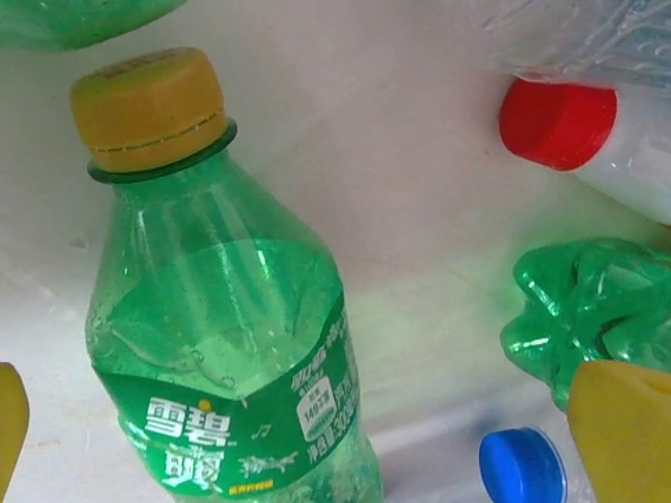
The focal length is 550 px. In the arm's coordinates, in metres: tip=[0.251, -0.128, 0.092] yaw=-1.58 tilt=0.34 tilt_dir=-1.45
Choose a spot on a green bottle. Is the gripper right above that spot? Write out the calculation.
Green bottle: at (214, 308)
Spot straight below the gripper: (259, 320)
Error right in the picture ≈ -0.009 m
Error up in the picture ≈ 0.003 m
Picture right, in the arm's axes = (cos(yaw), sin(yaw)) = (cos(-1.58), sin(-1.58)) = (-0.009, -1.000)
Picture up, in the arm's axes = (-sin(yaw), cos(yaw)) = (1.000, -0.009)
Move = error right × picture right + error up × picture up = -0.009 × (-0.009, -1.000) + 0.003 × (1.000, -0.009) = (0.003, 0.009) m
Target = tip + move = (0.251, -0.128) + (0.003, 0.009) = (0.254, -0.119) m
Distance to move = √(0.003² + 0.009²) = 0.009 m
Lined up (within 0.02 m)? 0.009 < 0.02, so yes
